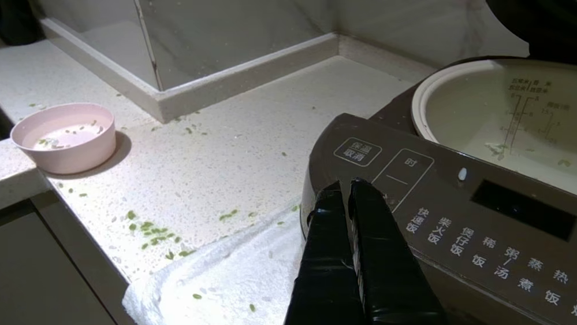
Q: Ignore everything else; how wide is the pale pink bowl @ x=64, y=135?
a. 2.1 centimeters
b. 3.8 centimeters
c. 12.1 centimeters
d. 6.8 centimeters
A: c.
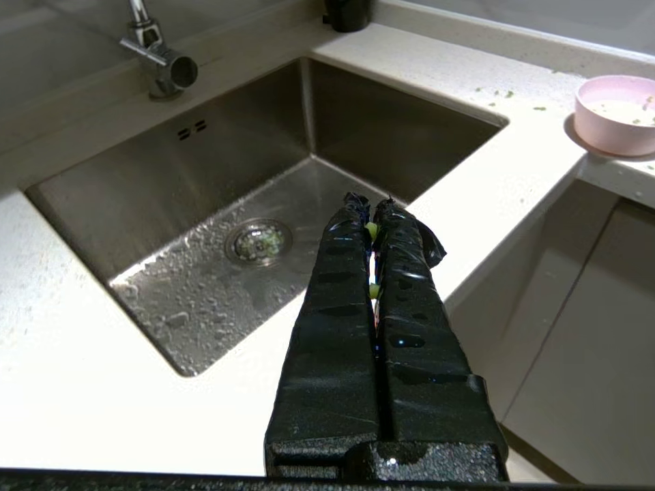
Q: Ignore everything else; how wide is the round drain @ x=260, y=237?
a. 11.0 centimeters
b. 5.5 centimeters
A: a.
